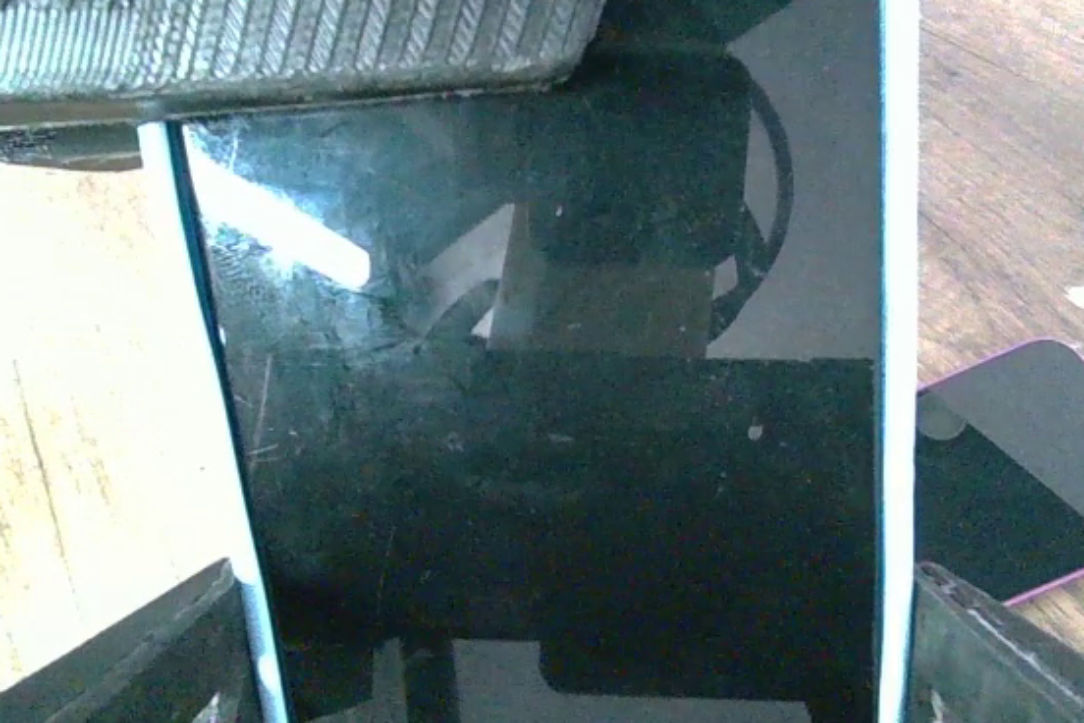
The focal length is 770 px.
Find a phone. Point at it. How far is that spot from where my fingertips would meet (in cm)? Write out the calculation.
Where the fingertips would meet: pixel (580, 608), depth ≈ 9.5 cm
Phone: pixel (1045, 484), depth ≈ 23.9 cm
Ahead = object depth − fingertip depth = 23.9 − 9.5 = 14.4 cm
Right of the fingertips ≈ 14.9 cm
Down from the fingertips ≈ 1.4 cm
Total distance = √(ahead² + right² + down²) = √(14.4² + 14.9² + 1.4²) = 20.8 cm
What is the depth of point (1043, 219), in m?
0.290
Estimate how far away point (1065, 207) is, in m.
0.290
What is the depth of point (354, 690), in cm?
8.7
